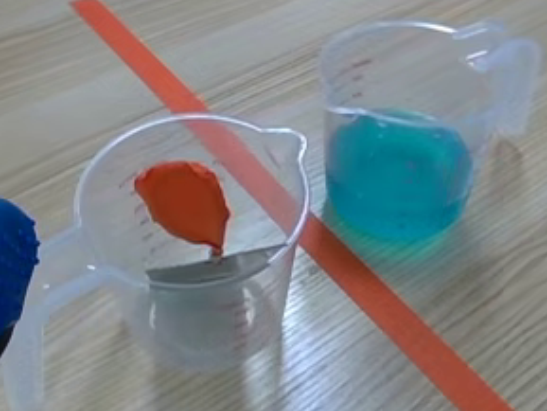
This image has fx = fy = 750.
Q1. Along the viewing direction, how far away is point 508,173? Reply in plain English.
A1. About 43.6 cm from the camera.

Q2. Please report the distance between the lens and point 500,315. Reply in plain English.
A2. About 36.9 cm.

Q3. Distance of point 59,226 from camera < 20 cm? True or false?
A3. false

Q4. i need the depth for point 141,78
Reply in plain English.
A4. Roughly 48.2 cm from the viewpoint.

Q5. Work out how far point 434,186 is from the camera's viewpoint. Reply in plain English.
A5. About 36.3 cm from the camera.

